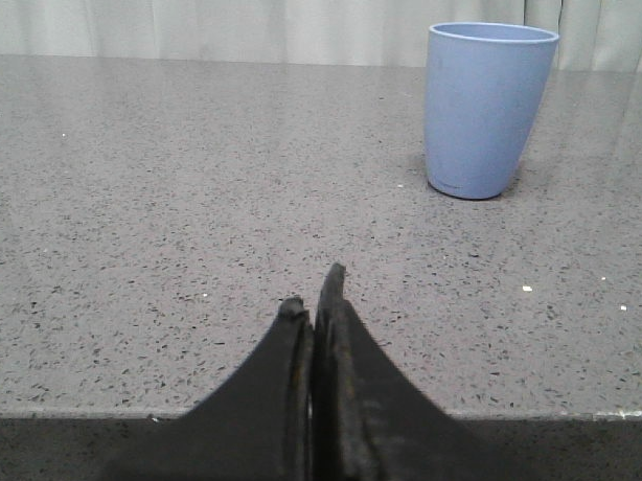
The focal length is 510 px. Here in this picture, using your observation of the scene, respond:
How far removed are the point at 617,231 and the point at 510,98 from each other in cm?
10.6

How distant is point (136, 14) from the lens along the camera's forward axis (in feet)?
2.337

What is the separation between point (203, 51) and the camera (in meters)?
0.739

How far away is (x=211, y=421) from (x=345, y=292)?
0.189 meters

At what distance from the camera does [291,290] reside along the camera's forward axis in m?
0.256

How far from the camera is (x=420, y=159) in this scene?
16.57 inches

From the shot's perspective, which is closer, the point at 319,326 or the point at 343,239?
the point at 319,326

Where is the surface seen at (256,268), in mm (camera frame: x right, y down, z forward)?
(-34, 15, 272)

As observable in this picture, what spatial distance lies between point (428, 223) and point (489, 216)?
4.4 cm

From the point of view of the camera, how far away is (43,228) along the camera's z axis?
305 millimetres

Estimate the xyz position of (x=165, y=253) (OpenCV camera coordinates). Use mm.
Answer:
(-85, 7, 283)

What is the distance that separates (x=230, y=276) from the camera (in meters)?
0.265

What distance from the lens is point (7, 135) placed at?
446mm

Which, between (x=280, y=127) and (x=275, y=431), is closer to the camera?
(x=275, y=431)

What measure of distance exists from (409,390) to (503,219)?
0.272 m

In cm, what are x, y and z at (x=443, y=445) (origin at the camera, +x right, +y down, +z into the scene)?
(1.6, 2.6, 6.7)

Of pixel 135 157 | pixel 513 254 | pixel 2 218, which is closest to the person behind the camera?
pixel 513 254

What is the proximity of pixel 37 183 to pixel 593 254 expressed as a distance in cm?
36.1

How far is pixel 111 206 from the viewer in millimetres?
331

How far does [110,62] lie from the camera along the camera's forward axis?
724mm

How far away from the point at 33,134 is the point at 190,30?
34.9 cm

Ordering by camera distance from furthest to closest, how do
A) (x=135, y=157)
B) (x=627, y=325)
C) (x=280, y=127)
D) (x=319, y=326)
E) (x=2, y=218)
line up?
1. (x=280, y=127)
2. (x=135, y=157)
3. (x=2, y=218)
4. (x=627, y=325)
5. (x=319, y=326)

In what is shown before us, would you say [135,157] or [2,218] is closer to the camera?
[2,218]
